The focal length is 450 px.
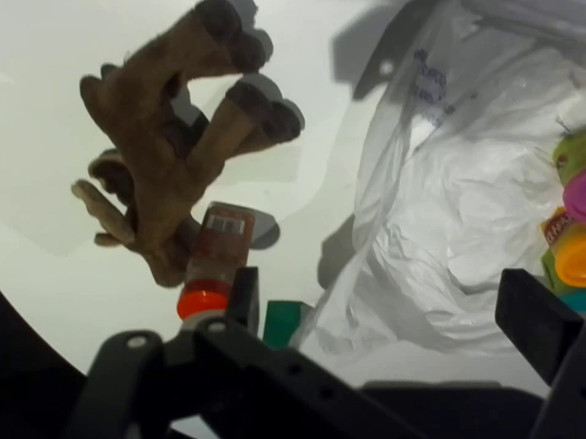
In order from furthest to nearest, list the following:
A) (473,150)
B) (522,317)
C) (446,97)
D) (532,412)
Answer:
(473,150) → (446,97) → (522,317) → (532,412)

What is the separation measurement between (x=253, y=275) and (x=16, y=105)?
303 mm

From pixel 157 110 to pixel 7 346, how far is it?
2.038 meters

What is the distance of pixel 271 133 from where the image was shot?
31.5cm

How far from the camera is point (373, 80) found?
31.6 centimetres

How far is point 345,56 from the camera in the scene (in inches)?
12.04

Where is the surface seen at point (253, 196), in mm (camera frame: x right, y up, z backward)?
(-34, 20, -384)

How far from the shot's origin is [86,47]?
0.312 m

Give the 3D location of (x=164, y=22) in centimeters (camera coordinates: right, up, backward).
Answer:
(-8.5, 13.1, -29.9)

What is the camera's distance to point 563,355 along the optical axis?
123 millimetres

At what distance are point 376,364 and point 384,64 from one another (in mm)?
364

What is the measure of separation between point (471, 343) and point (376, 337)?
10.4cm

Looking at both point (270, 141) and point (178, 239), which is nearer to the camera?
point (270, 141)

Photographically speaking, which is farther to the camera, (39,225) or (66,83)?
(39,225)

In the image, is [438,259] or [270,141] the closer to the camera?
[270,141]

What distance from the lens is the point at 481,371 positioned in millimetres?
539

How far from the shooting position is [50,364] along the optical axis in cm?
196.9

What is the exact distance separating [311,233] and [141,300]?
21.0 centimetres

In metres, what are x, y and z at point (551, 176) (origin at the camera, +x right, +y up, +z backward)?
(0.203, 0.034, -0.351)

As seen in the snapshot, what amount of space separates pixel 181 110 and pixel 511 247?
1.007ft

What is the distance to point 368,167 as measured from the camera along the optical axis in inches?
13.96

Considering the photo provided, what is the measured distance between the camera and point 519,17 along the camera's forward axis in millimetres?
285

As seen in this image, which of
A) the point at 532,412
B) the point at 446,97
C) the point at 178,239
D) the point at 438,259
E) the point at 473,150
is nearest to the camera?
the point at 532,412
